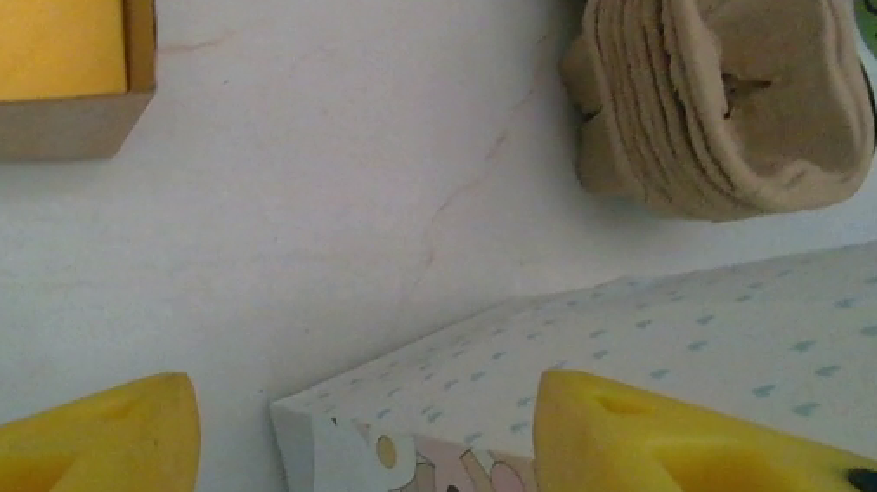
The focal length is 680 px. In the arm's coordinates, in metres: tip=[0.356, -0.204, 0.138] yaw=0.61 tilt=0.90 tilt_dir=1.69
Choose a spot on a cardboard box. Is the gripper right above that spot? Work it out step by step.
Cardboard box: at (82, 127)
Going straight down, the gripper lands at: (152, 391)
Gap right in the image ≈ -0.031 m
Gap up in the image ≈ 0.063 m
Image right, in the arm's axes = (cos(yaw), sin(yaw)) = (cos(0.61), sin(0.61)) = (0.820, 0.573)
Image up, in the arm's axes = (-sin(yaw), cos(yaw)) = (-0.573, 0.820)
Move = gap right × image right + gap up × image up = -0.031 × (0.820, 0.573) + 0.063 × (-0.573, 0.820) = (-0.062, 0.034) m
New position = tip + move = (0.356, -0.204) + (-0.062, 0.034) = (0.294, -0.170) m
Distance to move = √((-0.062)² + 0.034²) = 0.071 m
Lined up (within 0.02 m)? 0.071 ≥ 0.02, so no
